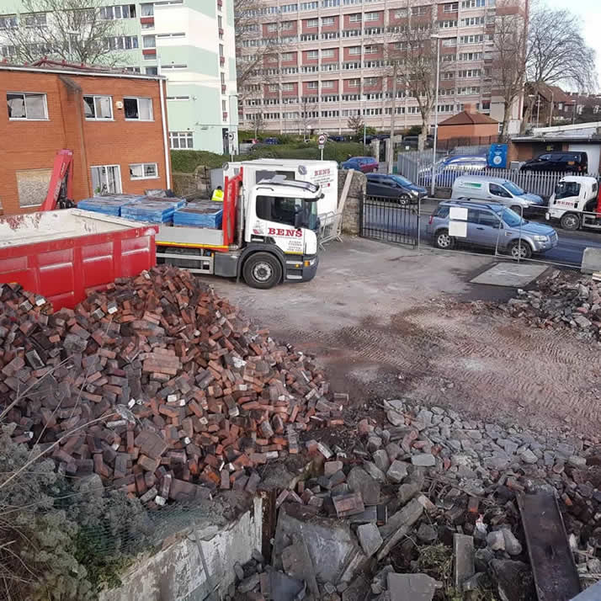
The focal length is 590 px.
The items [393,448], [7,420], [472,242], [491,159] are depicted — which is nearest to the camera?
[7,420]

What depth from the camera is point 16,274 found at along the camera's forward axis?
860 cm

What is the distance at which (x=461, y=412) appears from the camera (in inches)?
354

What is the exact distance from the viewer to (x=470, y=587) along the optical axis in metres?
5.54

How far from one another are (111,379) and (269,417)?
2120 millimetres

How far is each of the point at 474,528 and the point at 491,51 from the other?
8294 centimetres

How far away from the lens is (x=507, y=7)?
74.0 metres

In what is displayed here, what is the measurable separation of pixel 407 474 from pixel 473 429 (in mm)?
1732

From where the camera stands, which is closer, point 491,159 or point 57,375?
point 57,375

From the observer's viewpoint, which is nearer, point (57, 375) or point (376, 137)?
point (57, 375)

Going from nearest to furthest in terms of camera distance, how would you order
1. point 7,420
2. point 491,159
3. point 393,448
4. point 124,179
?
point 7,420
point 393,448
point 124,179
point 491,159

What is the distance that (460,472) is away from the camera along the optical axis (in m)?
7.34

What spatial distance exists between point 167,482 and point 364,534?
211cm

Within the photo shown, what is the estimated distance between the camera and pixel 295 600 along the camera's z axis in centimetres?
568

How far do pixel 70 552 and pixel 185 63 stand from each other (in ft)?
176

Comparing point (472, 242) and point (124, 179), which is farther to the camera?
point (124, 179)

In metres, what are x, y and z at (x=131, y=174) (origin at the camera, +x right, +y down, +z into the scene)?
(-8.47, -6.31, 29.73)

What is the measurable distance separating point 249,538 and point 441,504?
86.0 inches

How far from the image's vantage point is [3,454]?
530cm

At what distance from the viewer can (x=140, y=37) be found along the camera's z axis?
176 feet

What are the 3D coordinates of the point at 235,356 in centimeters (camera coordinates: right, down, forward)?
(-95, 81, 861)

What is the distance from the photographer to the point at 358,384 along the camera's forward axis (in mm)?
9844

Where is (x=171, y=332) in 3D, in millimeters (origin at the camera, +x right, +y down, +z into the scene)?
(-1865, 456, 8555)
